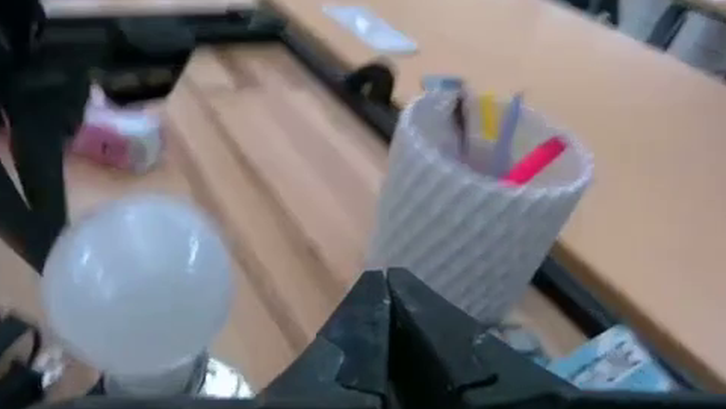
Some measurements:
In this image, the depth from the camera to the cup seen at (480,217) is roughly 0.267 metres.
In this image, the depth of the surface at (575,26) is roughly 1.048 metres.
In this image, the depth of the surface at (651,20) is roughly 2.262 metres.
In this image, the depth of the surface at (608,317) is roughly 0.351 metres.
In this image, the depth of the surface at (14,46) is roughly 0.188 metres.
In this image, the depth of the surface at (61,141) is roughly 0.192 metres.
